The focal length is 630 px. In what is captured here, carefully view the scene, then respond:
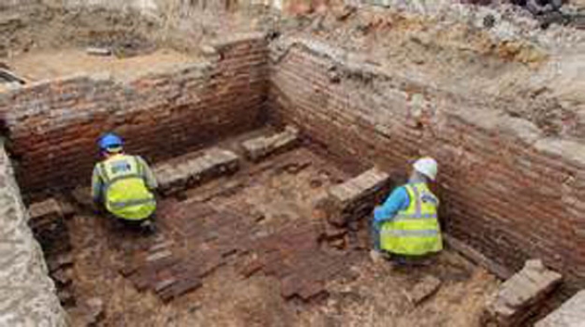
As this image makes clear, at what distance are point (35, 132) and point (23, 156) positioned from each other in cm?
28

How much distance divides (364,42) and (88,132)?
3.25m

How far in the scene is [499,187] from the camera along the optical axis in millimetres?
5520

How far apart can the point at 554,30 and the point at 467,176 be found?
1.84m

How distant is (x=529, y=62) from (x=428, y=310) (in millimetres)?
2618

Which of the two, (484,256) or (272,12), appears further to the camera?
(272,12)

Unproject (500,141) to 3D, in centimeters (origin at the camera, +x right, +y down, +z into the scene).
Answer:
(179, -19, 538)

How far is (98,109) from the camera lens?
671cm

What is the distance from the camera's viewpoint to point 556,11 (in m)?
8.41

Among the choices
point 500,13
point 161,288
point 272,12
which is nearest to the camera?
point 161,288

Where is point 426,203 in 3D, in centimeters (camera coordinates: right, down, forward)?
(120, 35, 562)

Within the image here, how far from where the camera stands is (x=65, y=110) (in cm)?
650

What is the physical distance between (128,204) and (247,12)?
139 inches

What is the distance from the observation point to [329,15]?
7.71 meters

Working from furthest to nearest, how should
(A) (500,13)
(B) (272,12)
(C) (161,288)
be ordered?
(B) (272,12)
(A) (500,13)
(C) (161,288)

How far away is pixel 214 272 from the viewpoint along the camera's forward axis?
226 inches

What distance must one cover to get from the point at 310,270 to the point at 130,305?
163 cm

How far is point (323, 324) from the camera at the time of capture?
5.23 m

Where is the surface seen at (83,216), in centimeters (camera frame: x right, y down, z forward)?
(-214, 54, 642)

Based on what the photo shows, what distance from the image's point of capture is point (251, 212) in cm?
659

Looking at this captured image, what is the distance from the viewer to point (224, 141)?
786 centimetres

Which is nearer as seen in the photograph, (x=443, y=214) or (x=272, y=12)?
(x=443, y=214)
